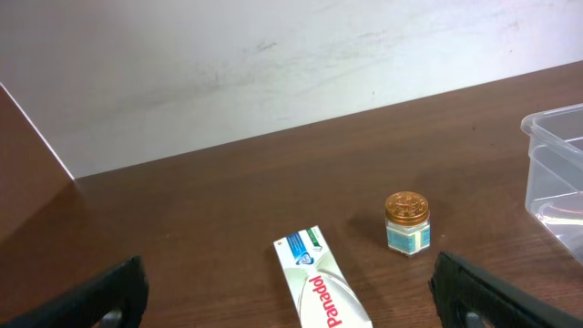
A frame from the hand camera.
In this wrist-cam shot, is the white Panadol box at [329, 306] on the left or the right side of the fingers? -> right
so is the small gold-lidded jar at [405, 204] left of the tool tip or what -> no
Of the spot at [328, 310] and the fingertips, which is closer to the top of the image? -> the fingertips
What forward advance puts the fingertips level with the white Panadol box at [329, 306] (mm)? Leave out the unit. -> 90
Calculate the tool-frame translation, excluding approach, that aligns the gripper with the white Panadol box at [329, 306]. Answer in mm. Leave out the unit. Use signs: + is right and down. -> 30, 131
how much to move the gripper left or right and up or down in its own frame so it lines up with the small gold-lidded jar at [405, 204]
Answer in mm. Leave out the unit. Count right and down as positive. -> 107, 83
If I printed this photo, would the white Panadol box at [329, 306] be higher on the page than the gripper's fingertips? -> no
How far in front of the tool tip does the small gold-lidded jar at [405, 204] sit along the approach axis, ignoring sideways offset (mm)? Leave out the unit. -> 163
